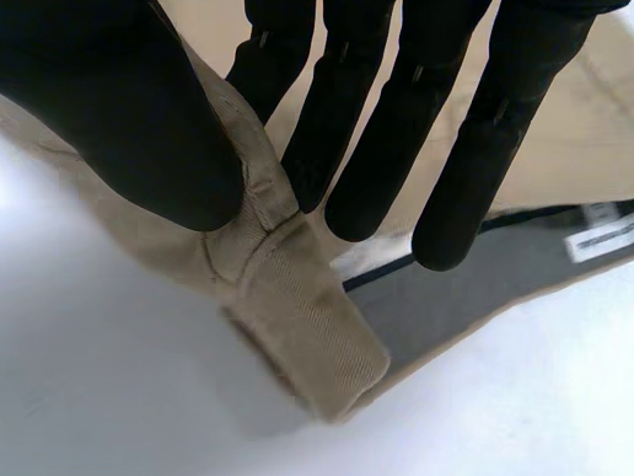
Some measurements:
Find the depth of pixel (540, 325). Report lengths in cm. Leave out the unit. 26.8
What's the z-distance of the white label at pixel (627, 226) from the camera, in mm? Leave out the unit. 333
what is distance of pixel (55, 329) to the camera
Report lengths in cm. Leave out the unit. 16.5
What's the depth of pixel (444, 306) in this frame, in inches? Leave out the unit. 9.5
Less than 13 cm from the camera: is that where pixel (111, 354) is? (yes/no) No.
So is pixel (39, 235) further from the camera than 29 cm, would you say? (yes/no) No.
